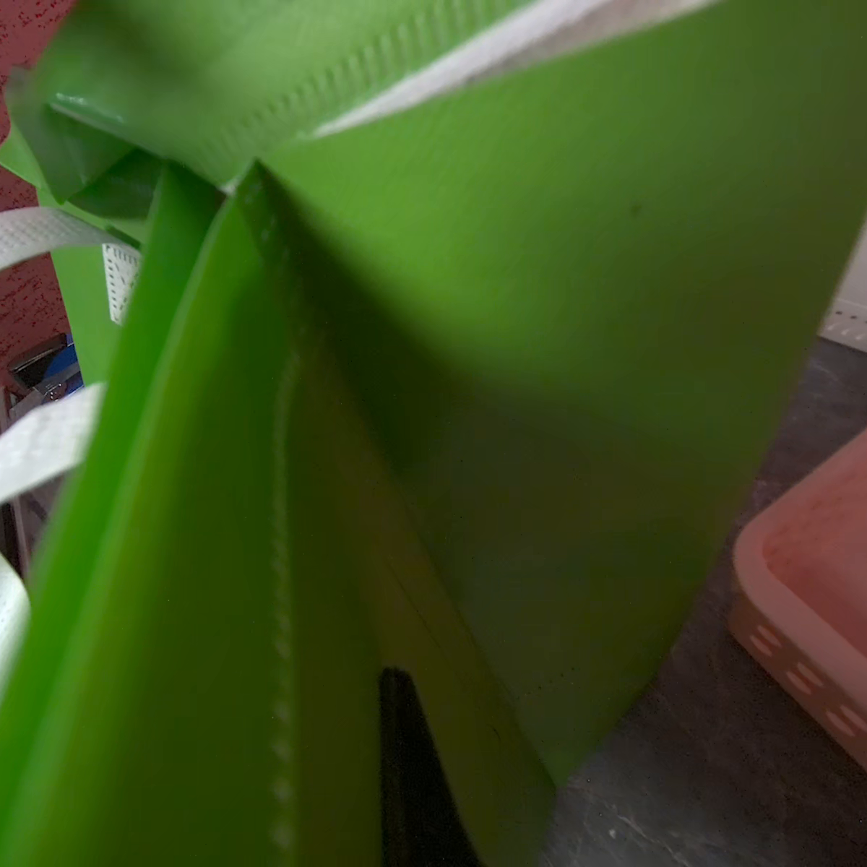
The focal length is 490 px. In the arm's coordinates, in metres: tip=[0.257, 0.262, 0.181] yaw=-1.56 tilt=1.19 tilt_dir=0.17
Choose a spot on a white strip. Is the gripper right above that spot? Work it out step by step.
White strip: at (548, 28)
Spot straight below the gripper: (524, 794)
Error right in the picture ≈ 0.045 m
Error up in the picture ≈ 0.041 m
Picture right, in the arm's axes = (cos(yaw), sin(yaw)) = (cos(-1.56), sin(-1.56)) = (0.011, -1.000)
Picture up, in the arm's axes = (-sin(yaw), cos(yaw)) = (1.000, 0.011)
Move = error right · picture right + error up · picture up = 0.045 · (0.011, -1.000) + 0.041 · (1.000, 0.011) = (0.041, -0.045) m
New position = tip + move = (0.257, 0.262) + (0.041, -0.045) = (0.298, 0.217) m
Length of the move = √(0.041² + (-0.045)²) = 0.061 m
Lined up (within 0.02 m)? 0.061 ≥ 0.02, so no
